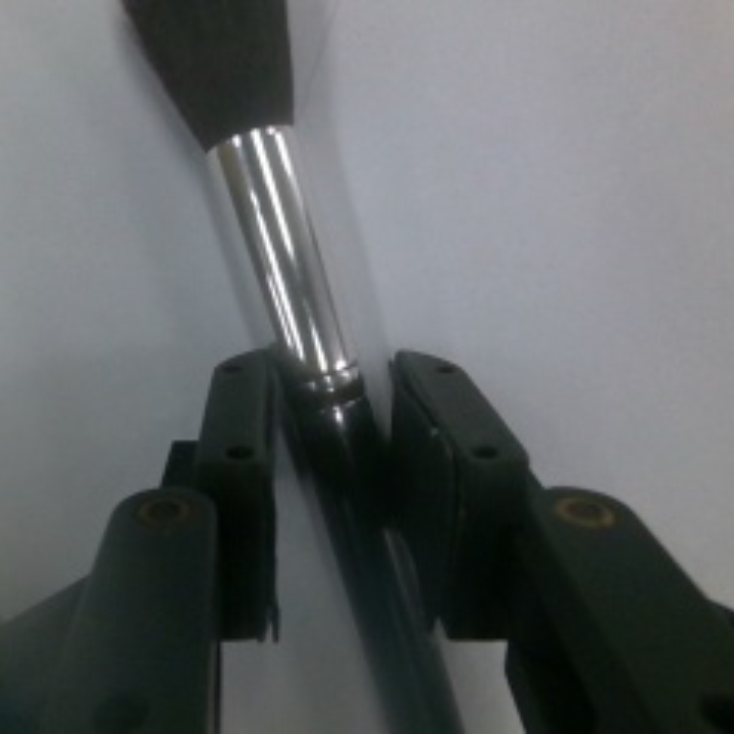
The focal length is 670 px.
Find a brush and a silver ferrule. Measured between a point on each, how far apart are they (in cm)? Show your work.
Brush: pixel (215, 41), depth ≈ 8.5 cm
Silver ferrule: pixel (249, 160), depth ≈ 8.6 cm
Gap in the image plane ≈ 1.6 cm
Depth gap = 8.6 - 8.5 = 0.1 cm
Distance = √(gap in the image plane² + depth gap²) = √(1.6² + 0.1²) = 1.6 cm
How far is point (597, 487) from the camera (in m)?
0.108
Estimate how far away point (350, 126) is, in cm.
10.5
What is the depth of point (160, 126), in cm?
10.7
